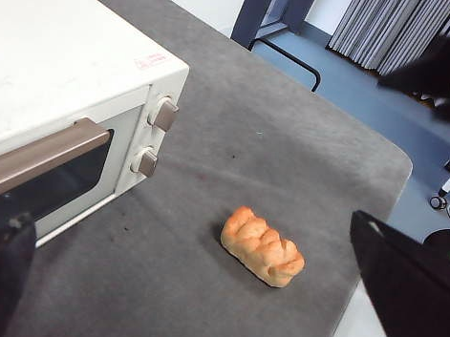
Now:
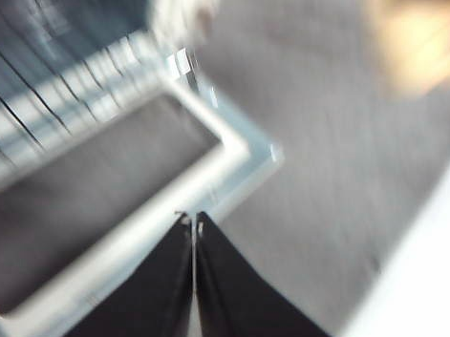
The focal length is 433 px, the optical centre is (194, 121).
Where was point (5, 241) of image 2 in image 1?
out of view
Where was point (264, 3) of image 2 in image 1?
[191, 151]
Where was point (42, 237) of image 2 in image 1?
out of view
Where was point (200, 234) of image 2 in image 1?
on the gripper
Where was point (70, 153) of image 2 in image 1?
hidden
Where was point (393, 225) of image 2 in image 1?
out of view
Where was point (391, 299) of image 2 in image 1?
out of view
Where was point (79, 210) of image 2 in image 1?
out of view
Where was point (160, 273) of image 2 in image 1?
on the gripper
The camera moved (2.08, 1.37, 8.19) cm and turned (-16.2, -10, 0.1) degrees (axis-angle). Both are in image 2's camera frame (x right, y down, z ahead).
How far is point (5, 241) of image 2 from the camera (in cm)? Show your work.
In image 1: out of view, so can't triangulate
Depth by eye ≈ 33.6 cm
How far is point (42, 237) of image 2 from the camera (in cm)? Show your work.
In image 1: out of view, so can't triangulate
Depth by eye ≈ 34.4 cm
